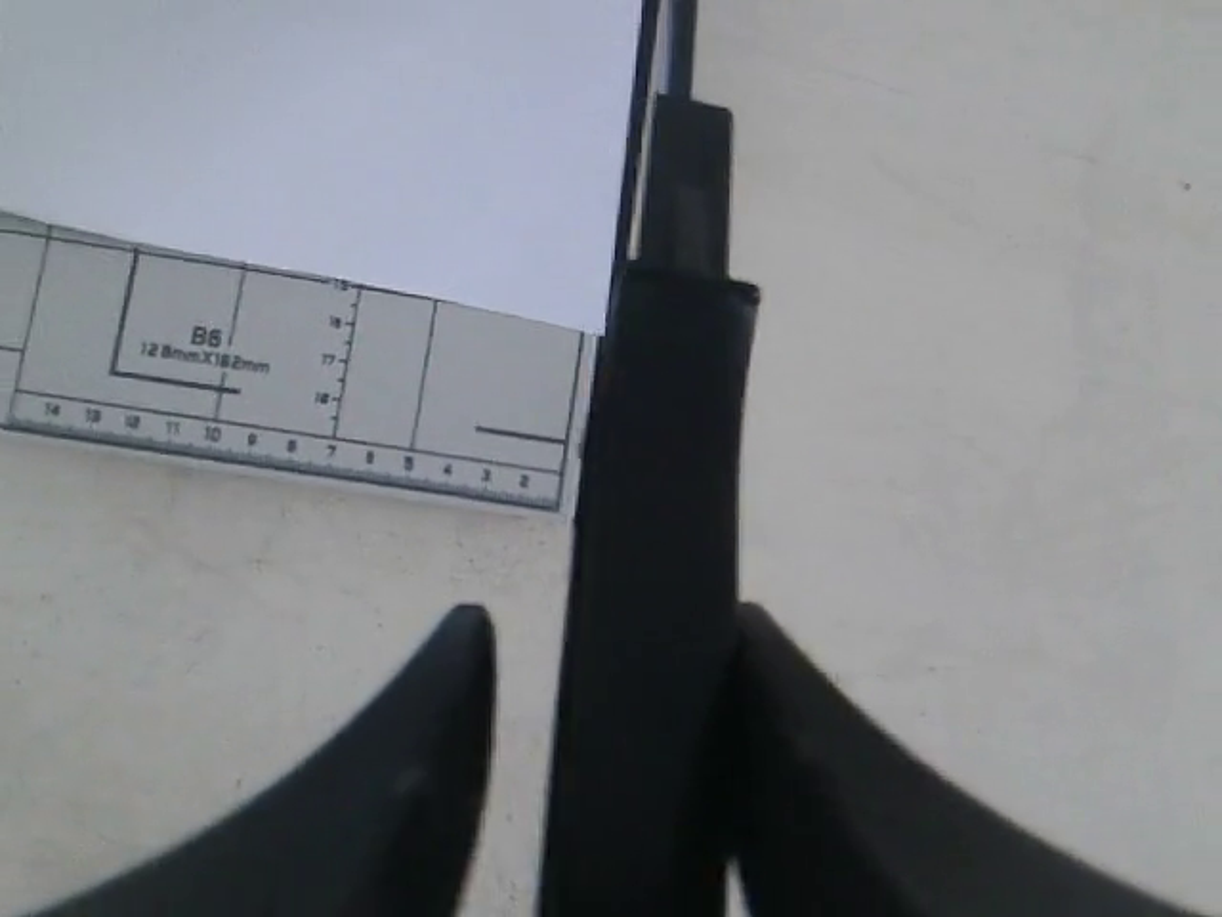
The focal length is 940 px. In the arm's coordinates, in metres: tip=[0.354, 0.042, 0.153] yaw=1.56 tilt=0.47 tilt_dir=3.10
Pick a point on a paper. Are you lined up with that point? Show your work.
Paper: at (426, 148)
Where the gripper would land: (603, 669)
Error right in the picture: about -0.045 m
Error up in the picture: about 0.117 m
Picture right, in the arm's axes = (cos(yaw), sin(yaw)) = (cos(1.56), sin(1.56)) = (0.011, 1.000)
Picture up, in the arm's axes = (-sin(yaw), cos(yaw)) = (-1.000, 0.011)
Move = error right * picture right + error up * picture up = -0.045 * (0.011, 1.000) + 0.117 * (-1.000, 0.011) = (-0.117, -0.044) m
Target = tip + move = (0.354, 0.042) + (-0.117, -0.044) = (0.237, -0.002) m
Length of the move = sqrt((-0.117)^2 + (-0.044)^2) = 0.125 m
Lined up (within 0.02 m)? 0.125 >= 0.02, so no
